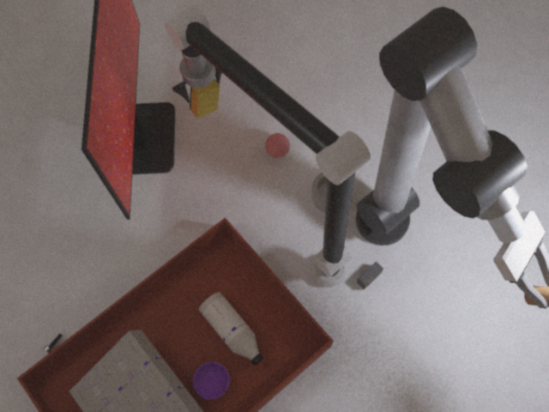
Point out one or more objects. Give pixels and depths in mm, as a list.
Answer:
- monitor [118, 105]: 1425 mm
- bottle [231, 327]: 1439 mm

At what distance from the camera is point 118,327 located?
1510 mm

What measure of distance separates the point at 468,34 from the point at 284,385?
0.855 meters

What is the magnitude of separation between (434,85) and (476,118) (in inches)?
3.67

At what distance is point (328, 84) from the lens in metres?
1.770

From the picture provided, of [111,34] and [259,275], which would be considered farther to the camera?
[259,275]

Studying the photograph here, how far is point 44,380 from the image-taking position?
146.5cm

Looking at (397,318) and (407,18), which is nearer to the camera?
(397,318)

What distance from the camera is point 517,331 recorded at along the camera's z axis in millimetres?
1490

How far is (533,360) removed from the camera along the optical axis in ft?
4.801

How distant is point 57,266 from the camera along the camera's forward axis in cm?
157.6

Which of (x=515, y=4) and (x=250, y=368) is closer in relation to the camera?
(x=250, y=368)

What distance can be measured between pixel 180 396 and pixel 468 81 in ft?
3.795

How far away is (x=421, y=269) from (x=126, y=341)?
73.4 cm

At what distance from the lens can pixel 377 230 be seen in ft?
4.957

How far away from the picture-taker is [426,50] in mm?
937

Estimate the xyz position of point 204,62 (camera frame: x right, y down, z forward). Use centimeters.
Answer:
(-15.0, -30.7, 132.7)

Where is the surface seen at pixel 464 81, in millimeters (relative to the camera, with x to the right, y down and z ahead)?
(301, -198, 982)
